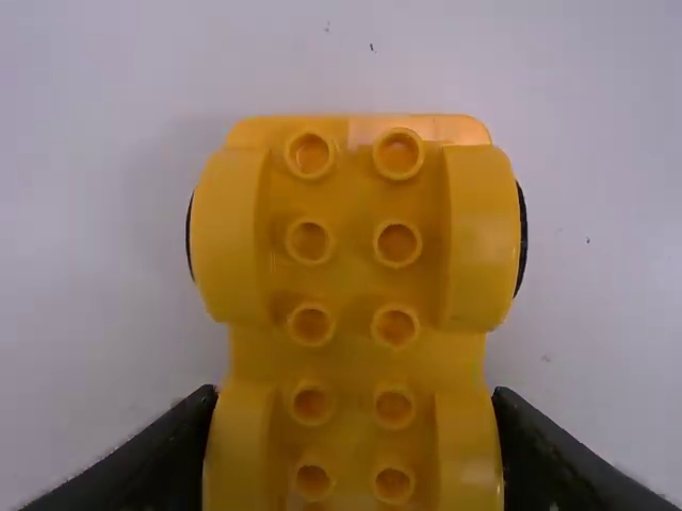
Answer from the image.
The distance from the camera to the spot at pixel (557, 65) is 9.5 centimeters.
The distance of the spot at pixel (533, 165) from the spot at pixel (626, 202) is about 2.5 centimeters.
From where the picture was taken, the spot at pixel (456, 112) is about 9.7 centimeters away.
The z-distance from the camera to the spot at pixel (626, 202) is 9.9 centimeters.
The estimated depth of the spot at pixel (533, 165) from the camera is 9.9 centimeters.
